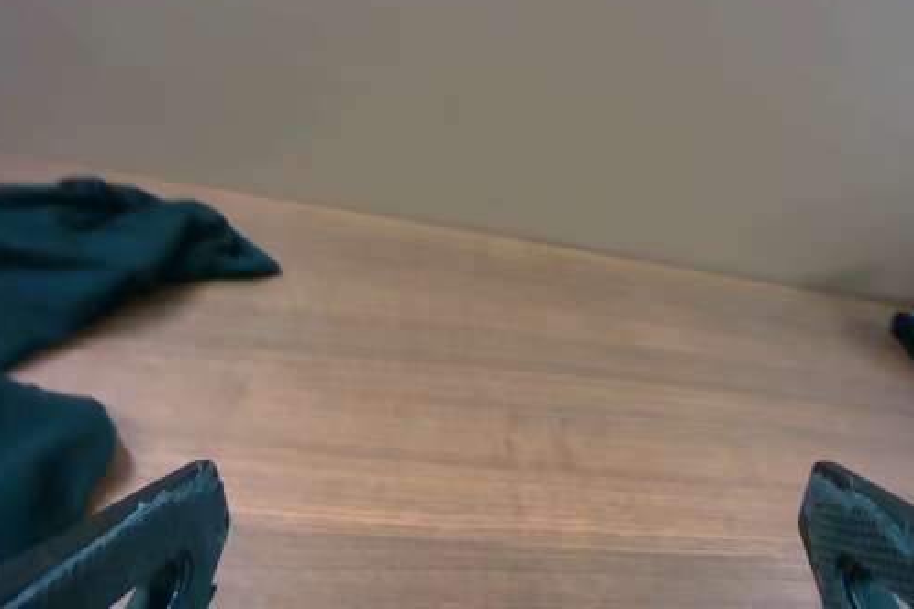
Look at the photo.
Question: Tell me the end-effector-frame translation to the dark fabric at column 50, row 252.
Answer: Left by 28.6 centimeters, down by 7.1 centimeters and forward by 25.9 centimeters

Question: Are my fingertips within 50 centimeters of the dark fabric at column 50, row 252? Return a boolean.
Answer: True

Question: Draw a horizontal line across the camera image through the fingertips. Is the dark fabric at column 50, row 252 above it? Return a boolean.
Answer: True

